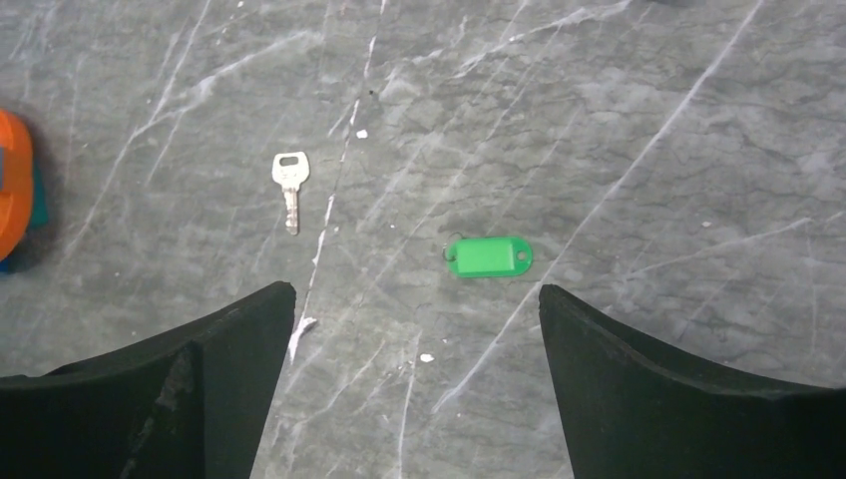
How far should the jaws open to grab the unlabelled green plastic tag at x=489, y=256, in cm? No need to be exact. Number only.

2

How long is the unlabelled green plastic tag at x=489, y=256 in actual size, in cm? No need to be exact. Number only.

5

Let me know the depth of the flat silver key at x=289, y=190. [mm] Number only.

280

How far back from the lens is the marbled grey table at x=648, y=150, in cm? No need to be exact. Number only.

23

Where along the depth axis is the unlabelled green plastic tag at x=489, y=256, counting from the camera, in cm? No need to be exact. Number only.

25

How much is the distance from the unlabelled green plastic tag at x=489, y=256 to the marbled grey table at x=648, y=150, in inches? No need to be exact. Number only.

4

